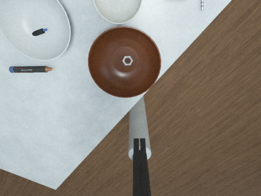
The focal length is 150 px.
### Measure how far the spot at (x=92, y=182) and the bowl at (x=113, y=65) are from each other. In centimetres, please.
Approximately 205.9 centimetres.

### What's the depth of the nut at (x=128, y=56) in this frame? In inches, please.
Estimated at 16.4 inches.

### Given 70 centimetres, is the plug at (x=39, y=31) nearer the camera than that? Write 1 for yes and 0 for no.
1

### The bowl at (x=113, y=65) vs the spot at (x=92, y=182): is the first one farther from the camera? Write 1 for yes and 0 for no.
0

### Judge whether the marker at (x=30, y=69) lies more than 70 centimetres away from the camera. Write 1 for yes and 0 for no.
0

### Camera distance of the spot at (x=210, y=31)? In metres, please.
1.123 metres.

